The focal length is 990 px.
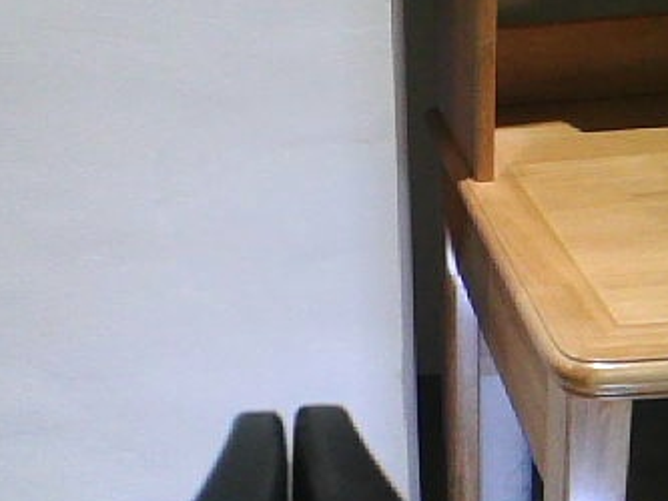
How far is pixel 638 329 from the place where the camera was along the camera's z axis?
1.918 ft

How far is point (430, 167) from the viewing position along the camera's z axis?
0.977 metres

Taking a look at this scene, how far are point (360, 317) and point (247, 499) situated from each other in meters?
0.769

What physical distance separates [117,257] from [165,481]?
0.229 m

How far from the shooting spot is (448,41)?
892 mm

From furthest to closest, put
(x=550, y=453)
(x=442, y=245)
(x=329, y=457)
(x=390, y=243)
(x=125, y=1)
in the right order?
(x=442, y=245)
(x=390, y=243)
(x=125, y=1)
(x=550, y=453)
(x=329, y=457)

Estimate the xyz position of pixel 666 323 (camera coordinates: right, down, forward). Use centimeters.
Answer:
(19.1, 4.2, 58.8)

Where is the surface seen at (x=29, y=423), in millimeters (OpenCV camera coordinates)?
(-274, 156, 892)

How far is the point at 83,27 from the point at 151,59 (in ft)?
0.186

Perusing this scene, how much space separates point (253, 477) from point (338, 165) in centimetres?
71.3

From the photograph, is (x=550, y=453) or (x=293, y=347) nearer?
(x=550, y=453)

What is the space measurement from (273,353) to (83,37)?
31.3 centimetres

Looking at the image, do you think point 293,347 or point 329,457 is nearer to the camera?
point 329,457

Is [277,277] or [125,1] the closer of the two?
[125,1]

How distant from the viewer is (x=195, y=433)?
2.962 ft

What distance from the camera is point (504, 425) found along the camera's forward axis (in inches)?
44.46

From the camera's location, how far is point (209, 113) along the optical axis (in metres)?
0.784

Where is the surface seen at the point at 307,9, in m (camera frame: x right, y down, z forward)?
(-0.020, -0.184, 0.755)

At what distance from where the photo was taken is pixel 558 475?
616 mm

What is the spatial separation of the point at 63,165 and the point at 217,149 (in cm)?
12.6

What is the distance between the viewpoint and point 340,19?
75.8 cm

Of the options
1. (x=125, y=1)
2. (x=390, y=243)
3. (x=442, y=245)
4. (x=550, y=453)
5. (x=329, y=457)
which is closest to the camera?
(x=329, y=457)

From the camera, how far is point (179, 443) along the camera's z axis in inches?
35.68
